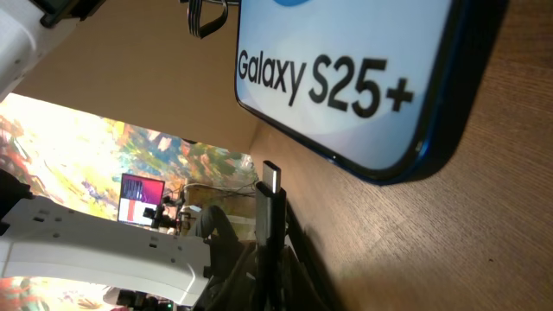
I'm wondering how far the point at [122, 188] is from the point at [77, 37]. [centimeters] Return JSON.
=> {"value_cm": 221.4}
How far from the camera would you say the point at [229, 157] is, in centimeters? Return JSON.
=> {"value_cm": 289.9}
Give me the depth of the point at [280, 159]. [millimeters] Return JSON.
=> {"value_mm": 633}
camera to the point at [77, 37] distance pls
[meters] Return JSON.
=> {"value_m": 0.671}
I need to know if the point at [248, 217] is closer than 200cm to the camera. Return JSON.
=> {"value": false}
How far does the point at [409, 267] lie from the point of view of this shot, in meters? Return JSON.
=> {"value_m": 0.268}
